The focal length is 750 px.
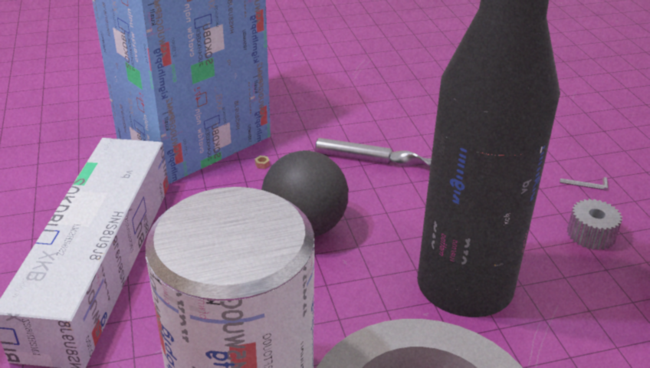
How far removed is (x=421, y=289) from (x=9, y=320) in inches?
9.12

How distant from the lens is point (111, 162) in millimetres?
493

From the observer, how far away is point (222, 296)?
0.30 metres

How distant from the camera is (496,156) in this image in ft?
1.22

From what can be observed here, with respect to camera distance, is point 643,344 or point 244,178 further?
point 244,178

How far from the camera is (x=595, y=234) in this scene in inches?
19.07

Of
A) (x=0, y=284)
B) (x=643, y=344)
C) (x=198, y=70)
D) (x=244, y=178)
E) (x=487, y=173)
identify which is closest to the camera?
(x=487, y=173)

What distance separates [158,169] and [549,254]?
266 mm

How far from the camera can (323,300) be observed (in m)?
0.45

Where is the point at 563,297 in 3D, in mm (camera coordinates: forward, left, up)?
(454, -144, -69)

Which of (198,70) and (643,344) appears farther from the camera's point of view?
(198,70)

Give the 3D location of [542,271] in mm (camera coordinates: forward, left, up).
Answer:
(473, -137, -55)

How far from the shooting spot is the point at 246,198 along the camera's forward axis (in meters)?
0.35

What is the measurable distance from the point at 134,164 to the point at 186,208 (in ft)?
0.54

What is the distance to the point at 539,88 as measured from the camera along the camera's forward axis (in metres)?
0.36

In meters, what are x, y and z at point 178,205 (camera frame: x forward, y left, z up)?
(0.344, 0.067, -0.010)

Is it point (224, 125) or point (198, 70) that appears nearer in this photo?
point (198, 70)

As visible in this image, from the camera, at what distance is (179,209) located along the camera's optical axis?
0.34 m

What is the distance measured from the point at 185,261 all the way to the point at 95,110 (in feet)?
1.14

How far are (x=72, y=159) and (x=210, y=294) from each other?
0.998ft

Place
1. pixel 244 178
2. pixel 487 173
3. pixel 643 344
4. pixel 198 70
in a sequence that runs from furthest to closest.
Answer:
pixel 244 178 > pixel 198 70 > pixel 643 344 > pixel 487 173

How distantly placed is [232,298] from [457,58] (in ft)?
0.54

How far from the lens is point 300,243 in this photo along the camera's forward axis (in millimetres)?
324
